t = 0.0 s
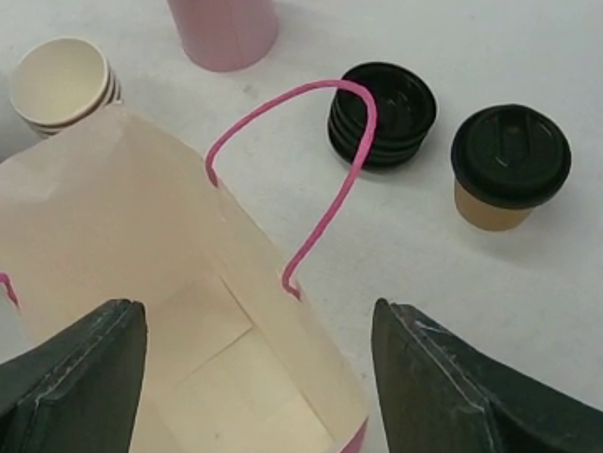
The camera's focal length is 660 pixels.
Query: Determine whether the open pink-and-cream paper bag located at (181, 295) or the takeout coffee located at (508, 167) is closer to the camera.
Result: The takeout coffee
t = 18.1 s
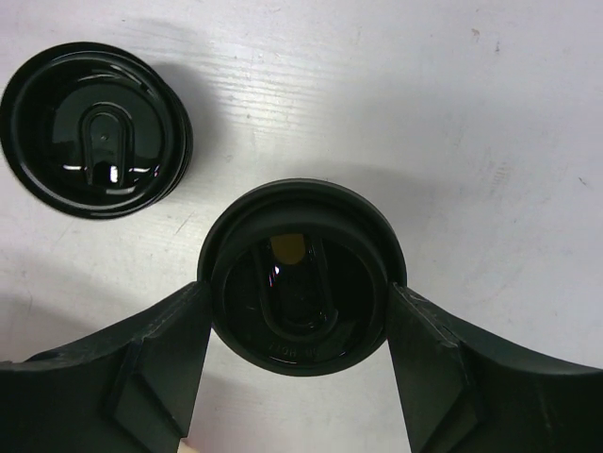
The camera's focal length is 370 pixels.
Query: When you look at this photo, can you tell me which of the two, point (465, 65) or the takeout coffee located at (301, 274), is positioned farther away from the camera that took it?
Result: Point (465, 65)
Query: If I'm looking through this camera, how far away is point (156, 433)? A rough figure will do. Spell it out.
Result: Nine centimetres
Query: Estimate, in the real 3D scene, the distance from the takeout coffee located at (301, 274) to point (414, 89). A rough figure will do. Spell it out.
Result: Fifteen centimetres
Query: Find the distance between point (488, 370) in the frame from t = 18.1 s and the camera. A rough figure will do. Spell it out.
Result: Seven centimetres
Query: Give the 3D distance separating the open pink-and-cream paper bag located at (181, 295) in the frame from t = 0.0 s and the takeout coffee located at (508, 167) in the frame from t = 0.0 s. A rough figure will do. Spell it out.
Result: Thirty centimetres
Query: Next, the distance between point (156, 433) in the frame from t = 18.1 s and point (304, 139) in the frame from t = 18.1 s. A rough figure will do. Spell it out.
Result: Nineteen centimetres
